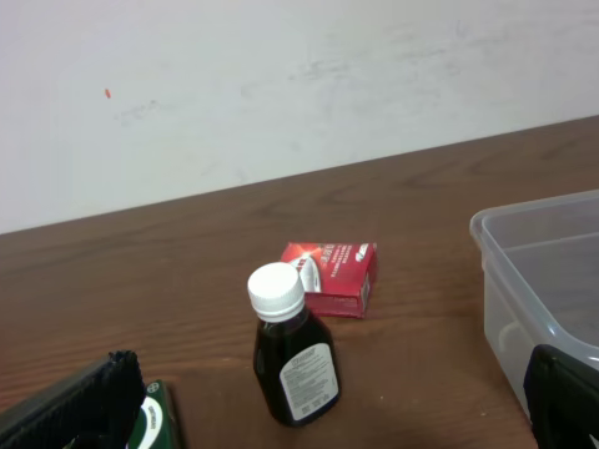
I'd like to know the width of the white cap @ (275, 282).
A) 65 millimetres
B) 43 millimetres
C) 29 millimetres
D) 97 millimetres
C)

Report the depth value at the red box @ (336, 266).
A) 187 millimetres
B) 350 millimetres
B)

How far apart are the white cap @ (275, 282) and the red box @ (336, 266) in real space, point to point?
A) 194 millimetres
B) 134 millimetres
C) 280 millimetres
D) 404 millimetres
B)

